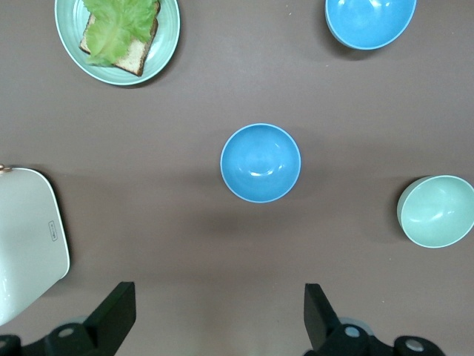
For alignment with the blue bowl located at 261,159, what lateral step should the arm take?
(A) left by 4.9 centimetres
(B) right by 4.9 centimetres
(B) right by 4.9 centimetres
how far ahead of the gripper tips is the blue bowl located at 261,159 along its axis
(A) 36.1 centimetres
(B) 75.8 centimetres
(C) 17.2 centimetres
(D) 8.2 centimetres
(A) 36.1 centimetres
